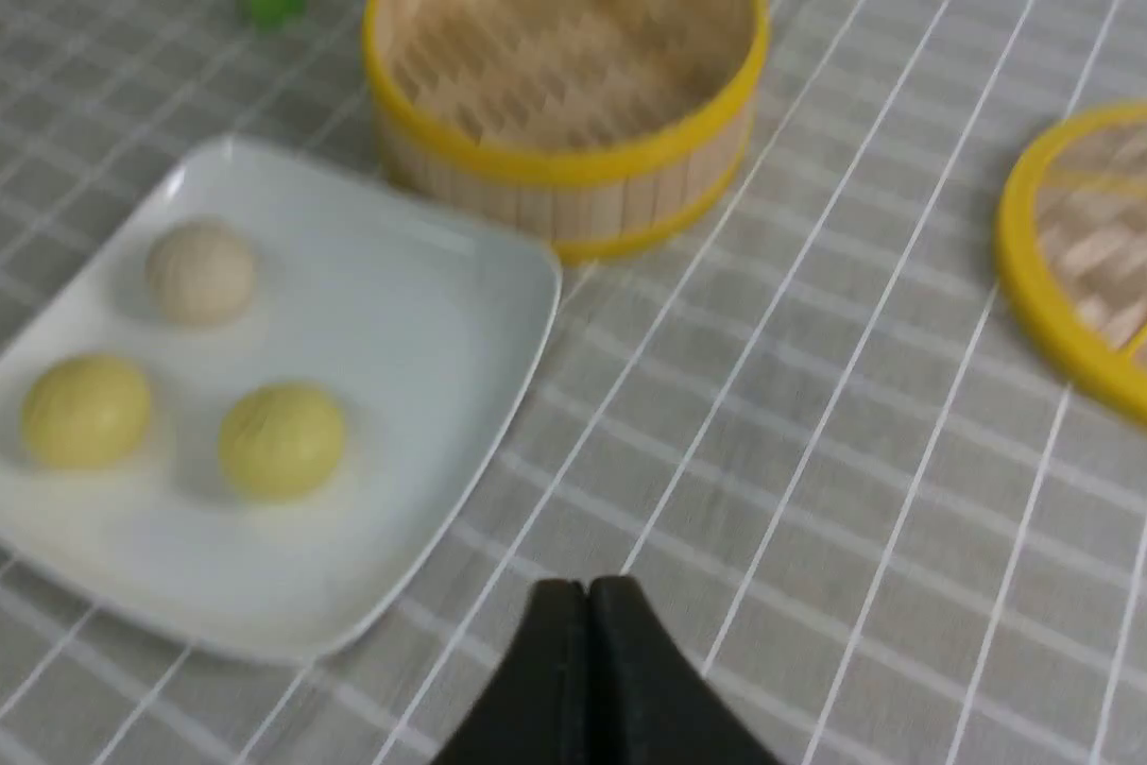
Would the plate at (403,309) take up less room on the table than the off-white bun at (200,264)? no
Which of the off-white bun or the plate at (403,309) would throw a shadow covering more area if both stood equally far from a single light? the plate
Swinging the camera to the left, is the off-white bun lost from view later or earlier than the middle of the current shot? later
Where should a robot be, left or right of the off-white bun, to pull it away from the side edge of the picture it's nearest? right
